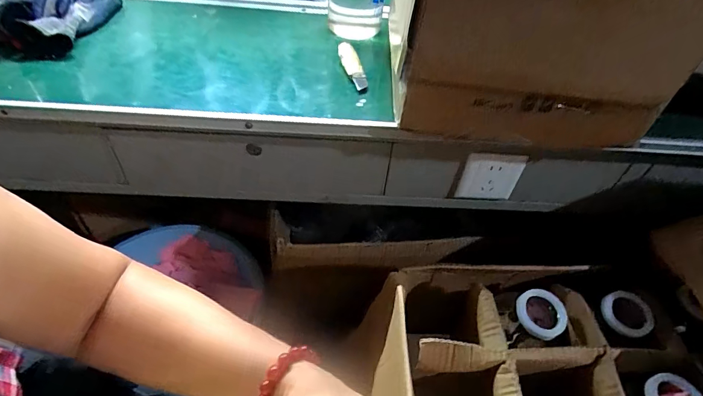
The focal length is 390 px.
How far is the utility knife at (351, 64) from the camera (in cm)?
56.4
